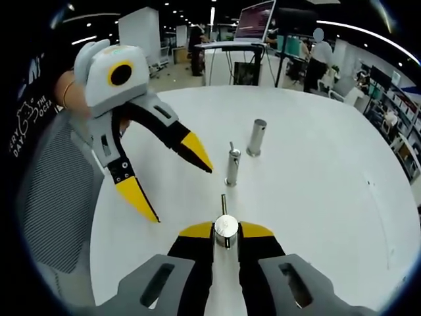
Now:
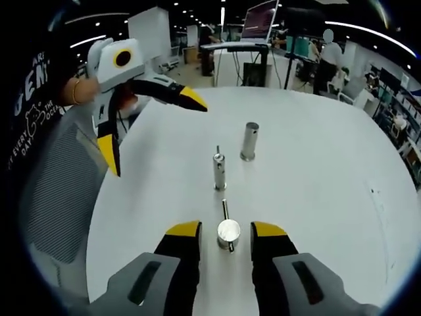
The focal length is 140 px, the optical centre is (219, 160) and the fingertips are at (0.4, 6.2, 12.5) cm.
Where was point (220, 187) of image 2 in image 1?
[232, 182]
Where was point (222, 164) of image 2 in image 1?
[238, 159]
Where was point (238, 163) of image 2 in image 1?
[245, 159]
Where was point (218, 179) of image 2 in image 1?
[230, 174]
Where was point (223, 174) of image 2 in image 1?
[237, 169]
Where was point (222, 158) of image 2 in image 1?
[238, 154]
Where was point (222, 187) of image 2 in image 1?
[234, 182]
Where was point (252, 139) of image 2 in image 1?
[259, 135]
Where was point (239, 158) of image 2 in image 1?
[246, 154]
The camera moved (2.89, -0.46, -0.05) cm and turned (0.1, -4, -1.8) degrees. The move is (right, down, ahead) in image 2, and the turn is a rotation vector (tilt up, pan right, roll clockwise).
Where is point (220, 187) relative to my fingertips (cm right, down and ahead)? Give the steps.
Match in image 1: (232, 182)
Lens distortion: small
Without the rotation = (232, 182) rotated by (-0.1, 4, 1.8) degrees = (241, 183)
Shift in x = 241 − 220 = 21 px
Pixels from centre = 241 − 219 = 22 px
Depth = (focal length × move right − pixels from centre × move ahead) / shift = (140 × 2.89 − 22 × (-0.05)) / 21 = (404.6 − (-1.1)) / 21 = 405.7 / 21 = 19.3 cm
Right of the camera = (x − centre x) × depth / focal length = (220 − 219) × 19.3 / 140 = 0.1 cm
Down from the camera = (y − centre y) × depth / focal length = (187 − 160) × 19.3 / 140 = 3.7 cm
From the fingertips = (right, down, depth) − fingertips = (0.1, 3.7, 19.3) − (0.4, 6.2, 12.5) = (-0.3, -2.5, 6.8) cm
Is that point where the fingertips would close? no
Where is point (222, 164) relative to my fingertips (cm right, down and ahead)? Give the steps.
Match in image 1: (238, 159)
Lens distortion: small
Without the rotation = (238, 159) rotated by (-0.1, 4, 1.8) degrees = (248, 160)
Shift in x = 248 − 222 = 26 px
Pixels from centre = 248 − 219 = 29 px
Depth = (focal length × move right − pixels from centre × move ahead) / shift = (140 × 2.89 − 29 × (-0.05)) / 26 = (404.6 − (-1.45)) / 26 = 406.05 / 26 = 15.6 cm
Right of the camera = (x − centre x) × depth / focal length = (222 − 219) × 15.6 / 140 = 0.3 cm
Down from the camera = (y − centre y) × depth / focal length = (164 − 160) × 15.6 / 140 = 0.4 cm
From the fingertips = (right, down, depth) − fingertips = (0.3, 0.4, 15.6) − (0.4, 6.2, 12.5) = (-0.1, -5.8, 3.1) cm
Is that point where the fingertips would close? no
